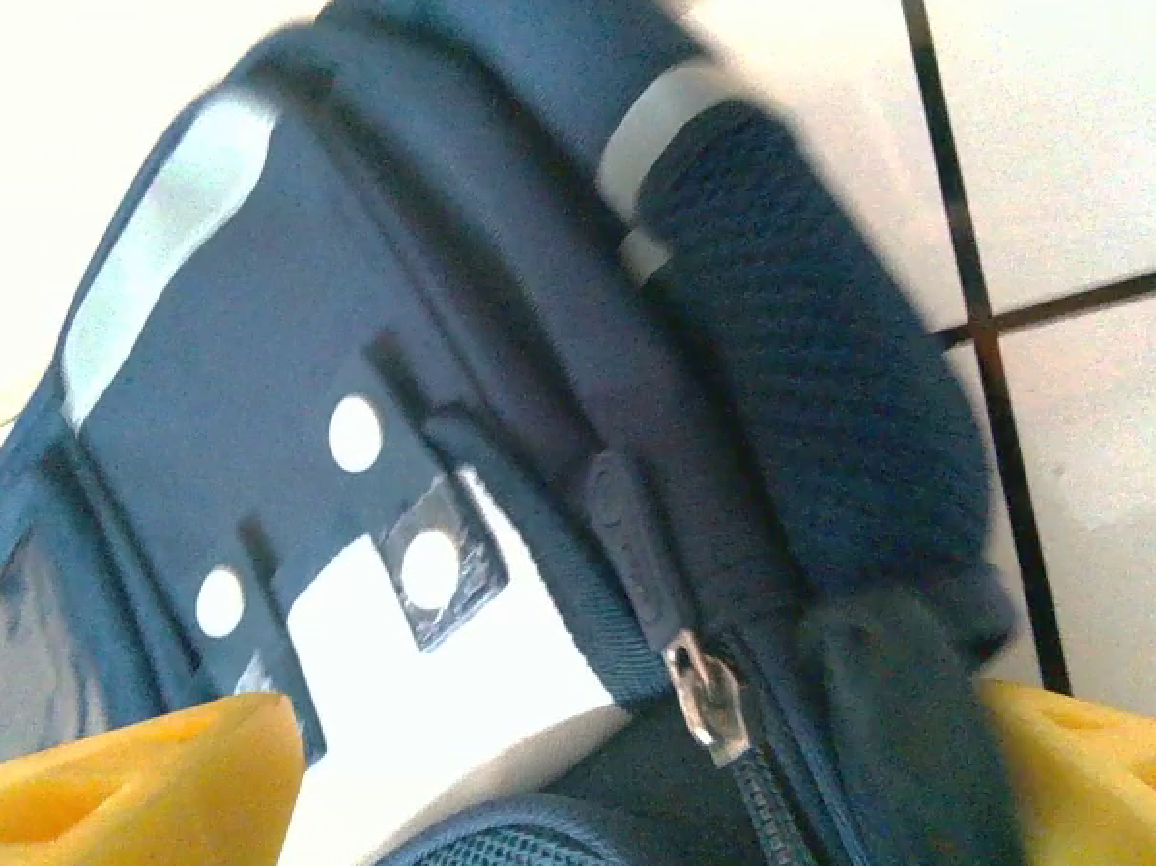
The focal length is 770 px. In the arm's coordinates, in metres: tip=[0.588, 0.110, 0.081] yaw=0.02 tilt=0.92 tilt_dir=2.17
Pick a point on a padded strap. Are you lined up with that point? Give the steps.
Padded strap: at (814, 362)
Going straight down, the gripper lands at: (690, 717)
Gap right in the picture ≈ 0.021 m
Gap up in the picture ≈ 0.050 m
Picture right, in the arm's axes = (cos(yaw), sin(yaw)) = (cos(0.02), sin(0.02)) = (1.000, 0.020)
Picture up, in the arm's axes = (-sin(yaw), cos(yaw)) = (-0.020, 1.000)
Move = gap right × picture right + gap up × picture up = 0.021 × (1.000, 0.020) + 0.050 × (-0.020, 1.000) = (0.020, 0.050) m
Goal = tip + move = (0.588, 0.110) + (0.020, 0.050) = (0.608, 0.160) m
Length of the move = √(0.020² + 0.050²) = 0.054 m
Lined up (within 0.02 m)? 0.054 ≥ 0.02, so no
